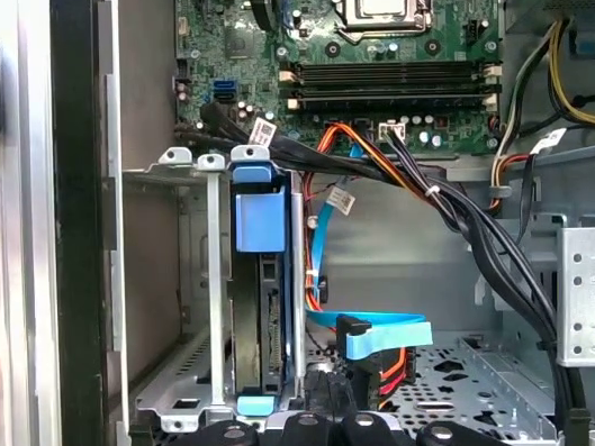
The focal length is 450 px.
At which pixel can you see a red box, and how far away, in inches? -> I don't see the red box anywhere in the frame.
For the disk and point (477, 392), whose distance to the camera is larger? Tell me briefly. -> Of the disk and point (477, 392), the one with the larger depth is point (477, 392).
